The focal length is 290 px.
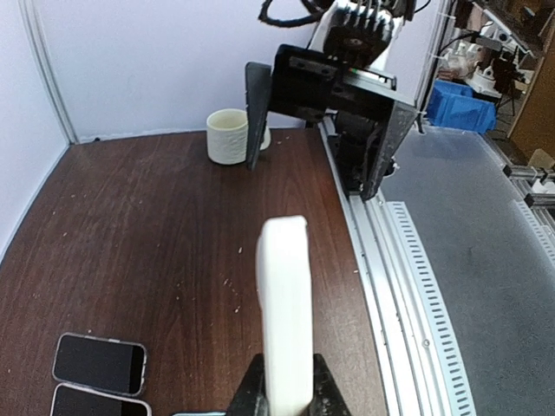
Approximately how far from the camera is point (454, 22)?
528 millimetres

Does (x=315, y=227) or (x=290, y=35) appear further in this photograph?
(x=290, y=35)

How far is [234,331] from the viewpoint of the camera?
0.369m

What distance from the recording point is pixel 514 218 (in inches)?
20.69

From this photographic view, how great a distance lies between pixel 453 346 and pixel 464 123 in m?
0.689

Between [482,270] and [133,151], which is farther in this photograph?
[133,151]

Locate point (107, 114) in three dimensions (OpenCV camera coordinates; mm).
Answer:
(-499, -289, 684)

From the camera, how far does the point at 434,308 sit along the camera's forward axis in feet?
1.287

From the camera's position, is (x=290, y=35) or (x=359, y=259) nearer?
(x=359, y=259)

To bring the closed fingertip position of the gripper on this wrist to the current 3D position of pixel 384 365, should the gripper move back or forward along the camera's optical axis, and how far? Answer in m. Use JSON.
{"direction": "forward", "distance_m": 0.245}

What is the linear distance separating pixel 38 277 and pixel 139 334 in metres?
0.251

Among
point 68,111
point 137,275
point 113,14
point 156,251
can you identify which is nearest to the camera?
point 137,275

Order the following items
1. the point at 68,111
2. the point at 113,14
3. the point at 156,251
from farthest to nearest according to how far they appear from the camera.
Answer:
the point at 68,111
the point at 113,14
the point at 156,251

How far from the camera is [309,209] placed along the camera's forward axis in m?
0.524

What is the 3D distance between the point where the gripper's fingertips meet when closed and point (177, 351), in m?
0.314

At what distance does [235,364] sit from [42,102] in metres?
0.795

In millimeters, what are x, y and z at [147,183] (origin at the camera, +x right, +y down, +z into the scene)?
(-285, -71, 558)

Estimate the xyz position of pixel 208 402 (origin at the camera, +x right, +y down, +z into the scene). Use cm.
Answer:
(-9.4, 22.7, 30.1)

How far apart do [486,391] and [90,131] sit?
1.086m

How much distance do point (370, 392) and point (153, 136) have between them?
717 mm

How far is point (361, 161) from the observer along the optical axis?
576 mm

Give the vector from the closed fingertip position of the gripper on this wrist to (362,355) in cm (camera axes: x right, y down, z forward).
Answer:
(10.1, 13.1, 25.6)

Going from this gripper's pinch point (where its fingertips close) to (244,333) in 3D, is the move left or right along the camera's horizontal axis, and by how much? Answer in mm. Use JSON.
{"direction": "left", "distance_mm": 56}

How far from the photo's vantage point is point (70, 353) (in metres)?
0.308

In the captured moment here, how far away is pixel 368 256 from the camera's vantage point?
458mm

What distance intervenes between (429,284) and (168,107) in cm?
72.7

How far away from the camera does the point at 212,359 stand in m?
0.341
